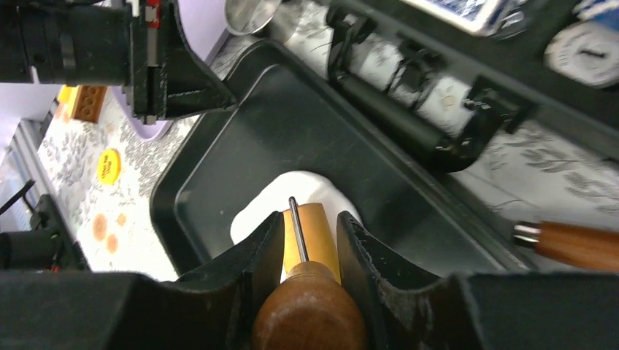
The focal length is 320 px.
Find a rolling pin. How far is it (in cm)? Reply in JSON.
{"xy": [583, 247], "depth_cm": 17.6}
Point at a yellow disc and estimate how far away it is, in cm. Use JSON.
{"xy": [108, 168], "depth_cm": 44.0}
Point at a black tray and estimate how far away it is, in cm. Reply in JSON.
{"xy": [295, 129], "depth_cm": 29.4}
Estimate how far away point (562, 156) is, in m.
0.196
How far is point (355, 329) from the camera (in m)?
0.072
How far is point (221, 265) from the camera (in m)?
0.083
